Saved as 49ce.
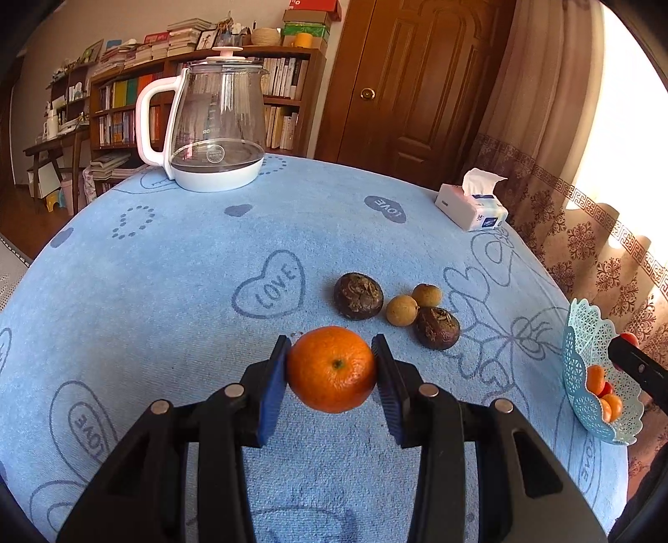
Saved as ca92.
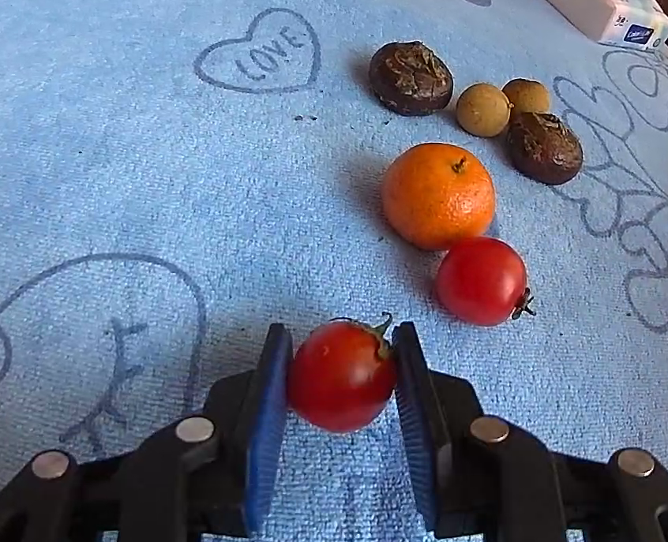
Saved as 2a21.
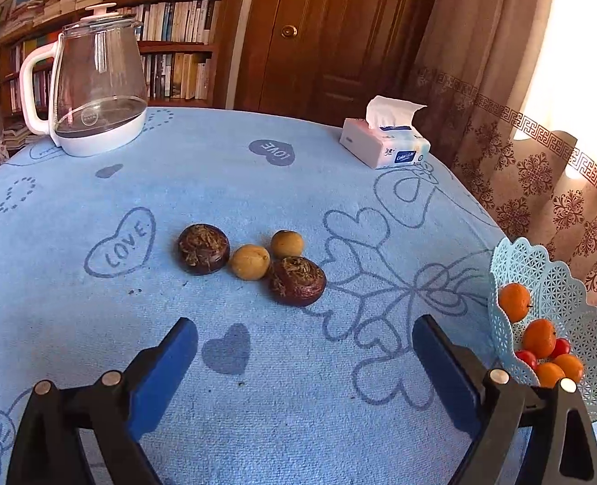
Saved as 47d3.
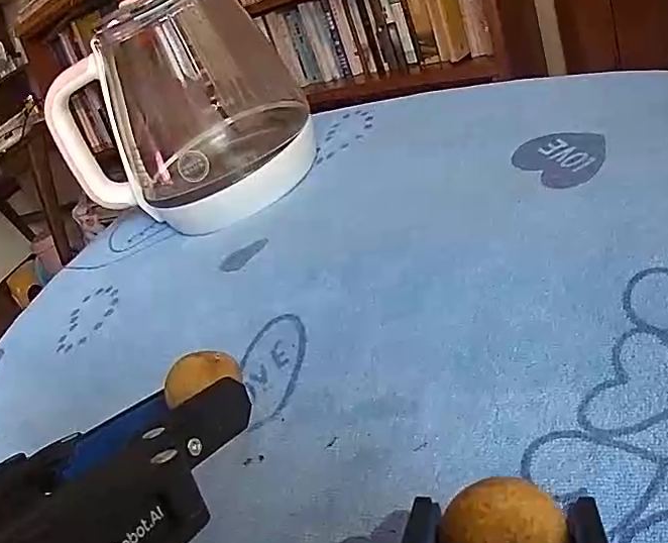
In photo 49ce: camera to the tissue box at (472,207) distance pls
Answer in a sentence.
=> The tissue box at (472,207) sits about 0.365m away.
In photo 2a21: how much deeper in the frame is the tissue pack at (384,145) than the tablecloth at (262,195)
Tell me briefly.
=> About 0.081m.
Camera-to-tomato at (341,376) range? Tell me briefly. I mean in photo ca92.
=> 0.108m or so.
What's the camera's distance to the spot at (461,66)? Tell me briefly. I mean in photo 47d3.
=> Approximately 1.260m.
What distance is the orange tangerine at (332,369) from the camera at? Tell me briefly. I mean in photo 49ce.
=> Maybe 0.094m.
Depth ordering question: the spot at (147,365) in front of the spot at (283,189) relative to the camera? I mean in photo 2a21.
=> Yes.
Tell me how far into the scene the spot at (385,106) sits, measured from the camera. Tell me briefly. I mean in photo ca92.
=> Roughly 0.217m from the viewpoint.
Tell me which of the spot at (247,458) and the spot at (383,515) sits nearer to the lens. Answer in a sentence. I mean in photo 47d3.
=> The spot at (383,515) is in front.
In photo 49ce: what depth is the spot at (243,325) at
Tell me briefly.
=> Roughly 0.178m from the viewpoint.
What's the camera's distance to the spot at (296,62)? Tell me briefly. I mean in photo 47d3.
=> Around 1.517m.
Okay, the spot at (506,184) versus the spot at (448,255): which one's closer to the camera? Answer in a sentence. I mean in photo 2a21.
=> Pretty sure it's the spot at (448,255).
